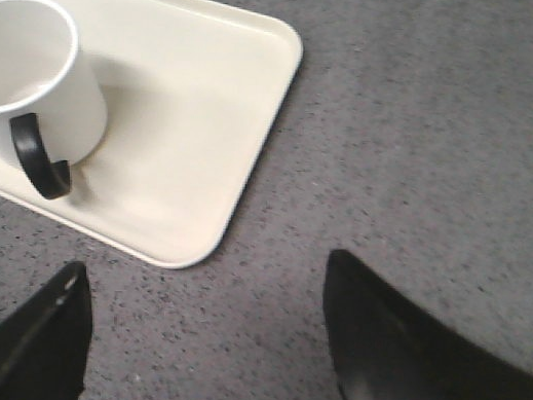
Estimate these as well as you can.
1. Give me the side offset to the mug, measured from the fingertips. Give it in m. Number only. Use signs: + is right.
-0.150
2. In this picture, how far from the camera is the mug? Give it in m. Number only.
0.374
